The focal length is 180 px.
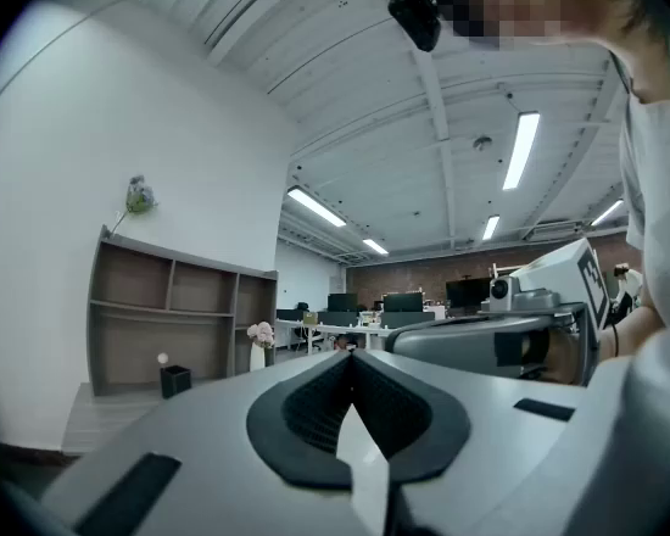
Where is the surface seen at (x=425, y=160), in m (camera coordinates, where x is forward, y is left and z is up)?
(2.024, -1.177, 1.438)

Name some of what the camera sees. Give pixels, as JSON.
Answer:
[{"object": "cube", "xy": [174, 381]}]

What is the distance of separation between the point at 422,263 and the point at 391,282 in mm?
1022

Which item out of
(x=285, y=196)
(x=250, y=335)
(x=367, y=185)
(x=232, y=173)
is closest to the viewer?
(x=250, y=335)

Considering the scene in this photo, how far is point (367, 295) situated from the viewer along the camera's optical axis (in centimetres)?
533.7

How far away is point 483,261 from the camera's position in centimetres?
400.1

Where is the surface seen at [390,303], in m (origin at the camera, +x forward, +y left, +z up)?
(2.746, -0.864, -0.569)

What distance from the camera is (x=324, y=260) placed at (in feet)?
18.40

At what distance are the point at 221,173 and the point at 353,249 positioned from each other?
170.81 inches

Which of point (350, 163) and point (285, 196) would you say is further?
point (285, 196)

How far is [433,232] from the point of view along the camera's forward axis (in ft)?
13.26

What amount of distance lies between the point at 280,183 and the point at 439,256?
458.5 centimetres

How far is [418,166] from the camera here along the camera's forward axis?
7.042 feet

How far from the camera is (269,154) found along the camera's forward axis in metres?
1.26

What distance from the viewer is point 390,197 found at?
9.654 feet

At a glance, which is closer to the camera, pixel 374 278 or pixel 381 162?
pixel 381 162

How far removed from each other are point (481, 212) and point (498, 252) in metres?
1.76

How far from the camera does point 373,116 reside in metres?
1.48
